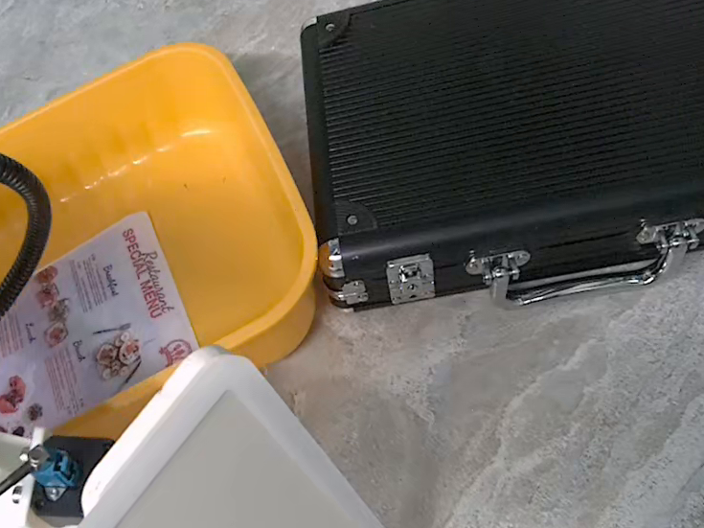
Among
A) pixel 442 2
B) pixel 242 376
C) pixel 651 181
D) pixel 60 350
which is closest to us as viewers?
pixel 242 376

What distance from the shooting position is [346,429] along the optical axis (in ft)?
1.268

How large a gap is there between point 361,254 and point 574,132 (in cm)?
13.9

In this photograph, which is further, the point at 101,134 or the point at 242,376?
the point at 101,134

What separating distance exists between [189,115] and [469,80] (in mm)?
215

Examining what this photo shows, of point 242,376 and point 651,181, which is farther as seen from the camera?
point 651,181

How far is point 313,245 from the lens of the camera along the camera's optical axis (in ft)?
1.268

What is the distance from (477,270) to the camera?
0.395 meters

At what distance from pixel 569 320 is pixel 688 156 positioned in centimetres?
10.2

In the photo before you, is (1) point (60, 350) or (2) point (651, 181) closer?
(2) point (651, 181)

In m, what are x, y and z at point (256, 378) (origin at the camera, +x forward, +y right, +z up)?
(0.199, -0.031, -0.035)

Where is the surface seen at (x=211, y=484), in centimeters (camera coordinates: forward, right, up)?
(19.8, -4.6, -6.7)

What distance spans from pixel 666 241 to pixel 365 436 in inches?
7.87

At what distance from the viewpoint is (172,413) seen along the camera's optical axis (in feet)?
0.589

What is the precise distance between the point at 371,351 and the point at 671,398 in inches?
6.70

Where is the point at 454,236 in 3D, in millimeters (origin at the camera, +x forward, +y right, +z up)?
(383, 56, 12)

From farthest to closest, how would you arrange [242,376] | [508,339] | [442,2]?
[442,2] > [508,339] > [242,376]

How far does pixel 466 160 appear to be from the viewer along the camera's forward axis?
404 millimetres

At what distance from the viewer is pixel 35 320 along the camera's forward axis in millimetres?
451

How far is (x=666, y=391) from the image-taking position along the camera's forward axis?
0.380 m

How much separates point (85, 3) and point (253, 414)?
1.891 feet

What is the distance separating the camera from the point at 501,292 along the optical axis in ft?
1.337

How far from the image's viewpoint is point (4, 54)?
2.054 feet
